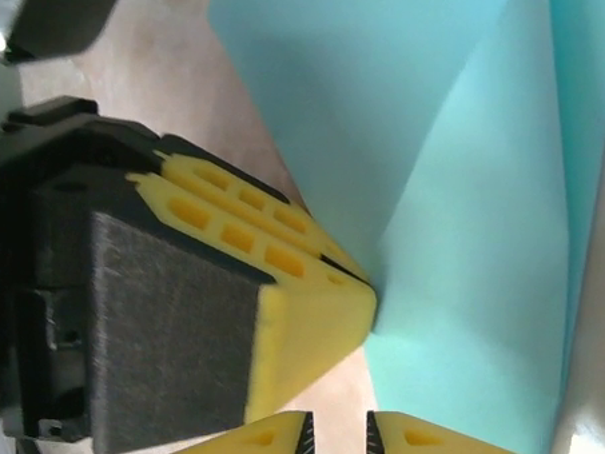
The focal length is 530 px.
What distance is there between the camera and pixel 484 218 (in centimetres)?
11.1

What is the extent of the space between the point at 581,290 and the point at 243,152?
0.395 ft

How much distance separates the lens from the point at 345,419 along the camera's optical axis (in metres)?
0.148

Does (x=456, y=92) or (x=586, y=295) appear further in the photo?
(x=456, y=92)

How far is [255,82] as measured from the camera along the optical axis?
175 millimetres

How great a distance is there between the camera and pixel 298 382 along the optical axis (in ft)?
0.393

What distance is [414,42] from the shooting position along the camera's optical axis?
123mm

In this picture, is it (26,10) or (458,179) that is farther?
(458,179)

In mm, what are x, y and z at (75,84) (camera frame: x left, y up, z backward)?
(135, 85, -323)

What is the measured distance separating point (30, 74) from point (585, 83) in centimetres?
41.5

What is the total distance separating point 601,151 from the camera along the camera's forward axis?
3.59 inches

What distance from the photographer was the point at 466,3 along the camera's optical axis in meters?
0.112

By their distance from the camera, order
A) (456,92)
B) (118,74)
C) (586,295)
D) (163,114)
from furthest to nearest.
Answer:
1. (118,74)
2. (163,114)
3. (456,92)
4. (586,295)

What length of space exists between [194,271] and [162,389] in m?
0.029

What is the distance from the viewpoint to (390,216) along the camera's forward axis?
13.2 cm

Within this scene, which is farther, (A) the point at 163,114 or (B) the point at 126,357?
(A) the point at 163,114

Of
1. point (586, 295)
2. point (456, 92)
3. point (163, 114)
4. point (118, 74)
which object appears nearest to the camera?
point (586, 295)

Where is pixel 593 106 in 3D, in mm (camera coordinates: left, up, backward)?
(-53, 22, -92)

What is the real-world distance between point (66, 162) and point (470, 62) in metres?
0.093

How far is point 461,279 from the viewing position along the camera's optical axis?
11.6cm

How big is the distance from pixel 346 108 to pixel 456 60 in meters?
0.036

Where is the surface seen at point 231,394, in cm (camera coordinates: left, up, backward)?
(1.5, -3.6, -11.3)

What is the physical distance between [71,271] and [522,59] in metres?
0.100
